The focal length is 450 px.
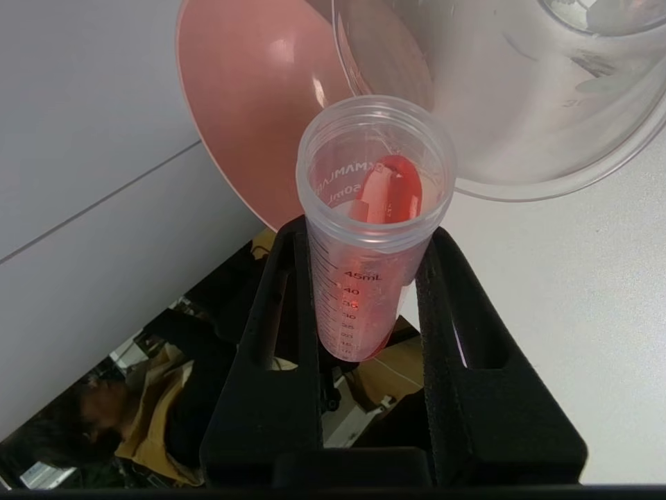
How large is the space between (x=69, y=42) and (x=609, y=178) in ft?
0.974

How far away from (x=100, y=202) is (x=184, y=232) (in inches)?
7.26

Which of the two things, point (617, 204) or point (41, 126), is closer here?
point (617, 204)

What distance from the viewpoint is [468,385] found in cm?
7.6

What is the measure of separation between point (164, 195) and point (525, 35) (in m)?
0.370

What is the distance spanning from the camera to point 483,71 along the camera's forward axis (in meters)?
0.214

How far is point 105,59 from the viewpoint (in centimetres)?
28.2

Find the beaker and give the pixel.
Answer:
(533, 96)

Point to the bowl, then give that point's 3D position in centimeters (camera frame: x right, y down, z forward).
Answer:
(254, 104), at (-4.9, -9.0, 27.5)

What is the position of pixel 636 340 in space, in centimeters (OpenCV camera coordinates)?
(16.8, 5.0, 24.8)

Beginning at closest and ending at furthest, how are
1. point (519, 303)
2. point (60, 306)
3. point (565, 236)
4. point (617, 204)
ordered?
point (617, 204), point (565, 236), point (519, 303), point (60, 306)

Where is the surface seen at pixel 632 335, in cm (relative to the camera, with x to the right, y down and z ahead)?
(16.6, 4.7, 24.8)

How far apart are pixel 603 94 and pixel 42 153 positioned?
32.7cm

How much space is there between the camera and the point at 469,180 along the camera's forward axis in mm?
261

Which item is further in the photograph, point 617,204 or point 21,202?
point 21,202

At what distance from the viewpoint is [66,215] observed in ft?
1.181

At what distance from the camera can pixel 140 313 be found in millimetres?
655

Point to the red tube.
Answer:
[373,230]

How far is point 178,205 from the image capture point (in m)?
0.496

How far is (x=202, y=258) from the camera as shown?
689 mm
